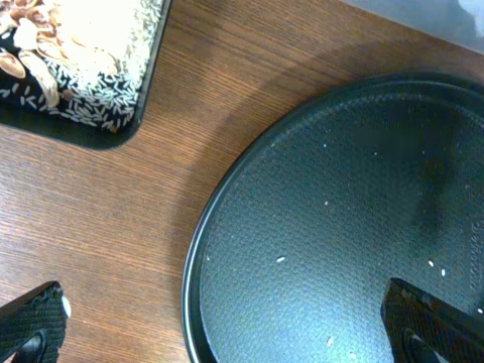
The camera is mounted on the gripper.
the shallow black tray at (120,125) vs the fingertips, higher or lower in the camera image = higher
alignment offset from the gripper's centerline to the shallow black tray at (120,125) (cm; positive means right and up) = [-7.6, 0.5]
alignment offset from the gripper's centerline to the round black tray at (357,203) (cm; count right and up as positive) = [11.3, -6.8]
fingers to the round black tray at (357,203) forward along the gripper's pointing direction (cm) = 17.4
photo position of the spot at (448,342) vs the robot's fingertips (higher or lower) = lower
